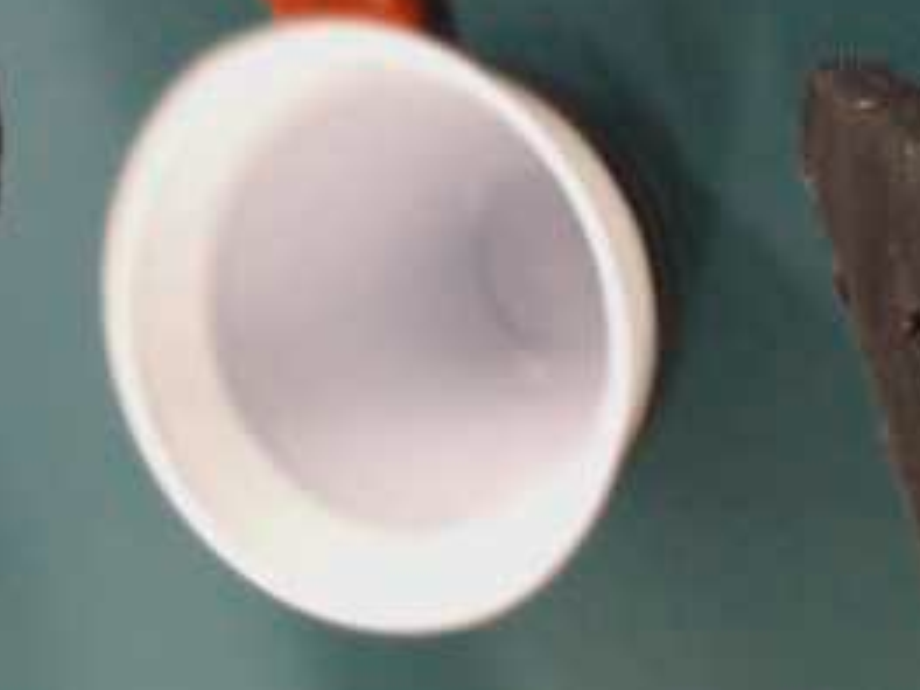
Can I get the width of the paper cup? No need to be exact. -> 3 in
